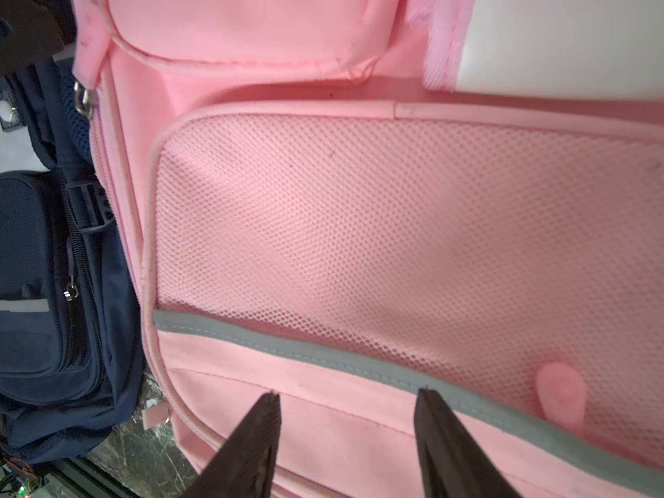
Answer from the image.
- which of point x=22, y=333 and the grey strip at pixel x=340, y=357 does the camera see from farther away
- point x=22, y=333
- What is the distance between the camera and point x=299, y=173, in cm? Roughly is fine. Write numbers in words.
- eleven centimetres
- Which is closer to where the photo was taken from, point x=396, y=419 or point x=23, y=282?
- point x=396, y=419
- From the camera, how far is point x=461, y=455, in cm? Roughly is fine. Write numbers in words.
- six centimetres
- I need to know which is nearer the camera, point x=528, y=27 or point x=529, y=235.
- point x=528, y=27
- Tell me the distance between point x=529, y=235 and point x=461, y=455. I need it in cm. Roughly is fine. Write numbers in words.
- seven centimetres
- Can you measure point x=22, y=333 to the grey strip at pixel x=340, y=357, in cm? Roughly is fine. Write numbers in words.
- thirty-one centimetres
